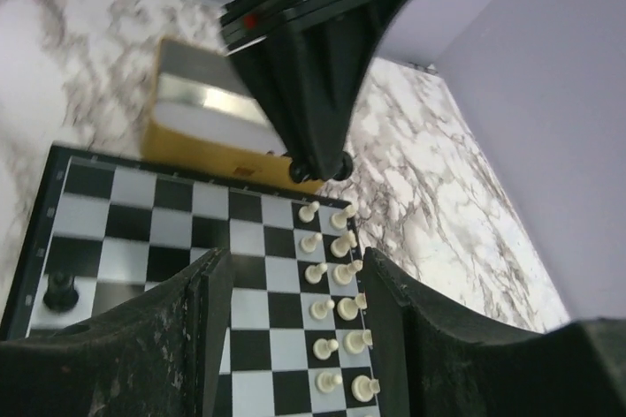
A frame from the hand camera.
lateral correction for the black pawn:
left: 15cm
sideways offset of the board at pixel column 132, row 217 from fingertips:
left: 13cm
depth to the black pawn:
24cm
